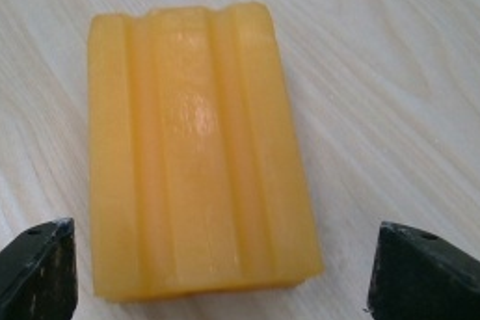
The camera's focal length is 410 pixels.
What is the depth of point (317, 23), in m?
0.186
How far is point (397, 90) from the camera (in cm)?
17.5
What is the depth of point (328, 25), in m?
0.186
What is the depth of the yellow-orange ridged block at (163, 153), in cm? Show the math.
Physical size ≈ 6.9 cm
Edges: (91, 160), (295, 141)
Size in pixels = √((295 − 91)² + (160 − 141)²) = 205 px
Distance from the camera = focal length × physical size / size in pixels = 410 × 6.9 / 205 = 13.8 cm
